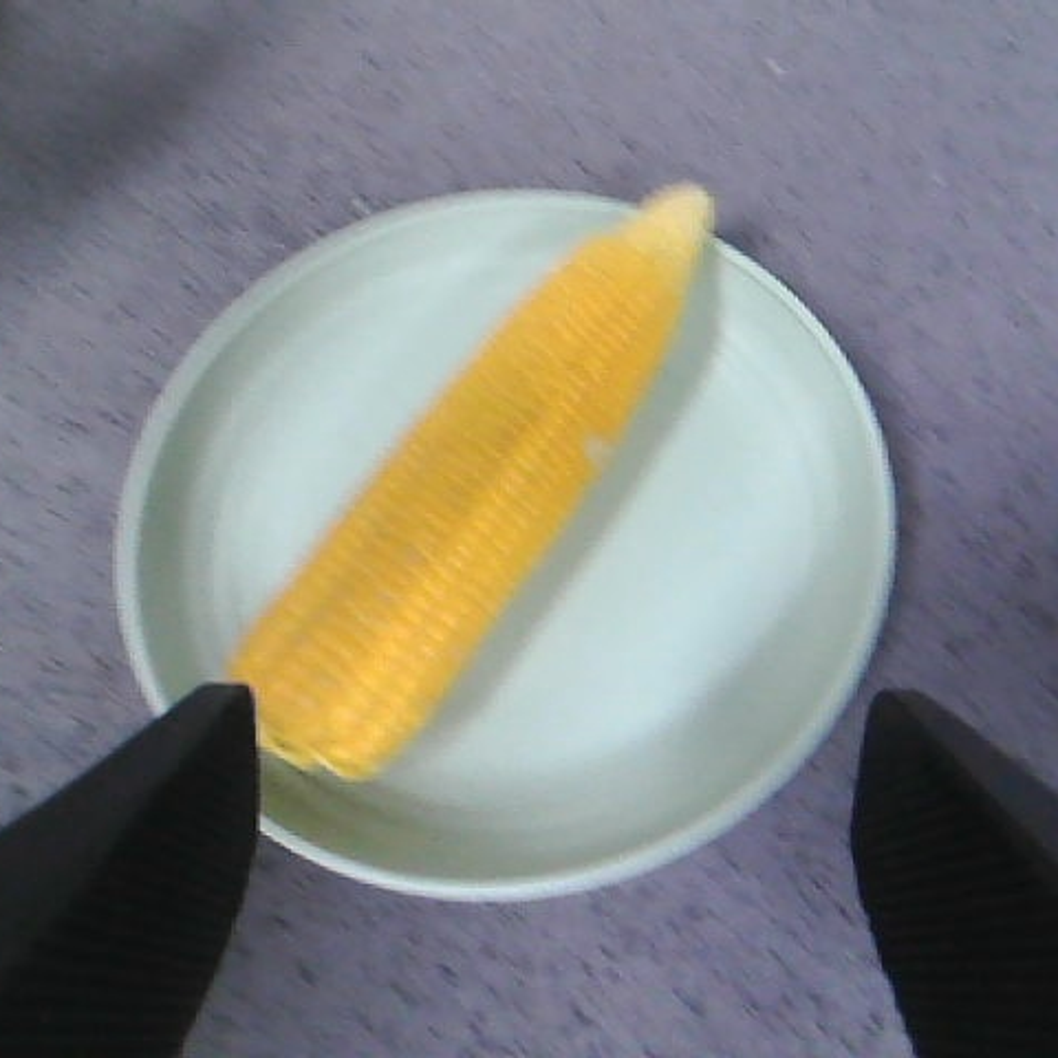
Seen from the wrist camera, is moving the cream plate at (x=686, y=644) toward the golden cob a move to the right or to the left?
left
The golden cob wider than 2 cm?
yes
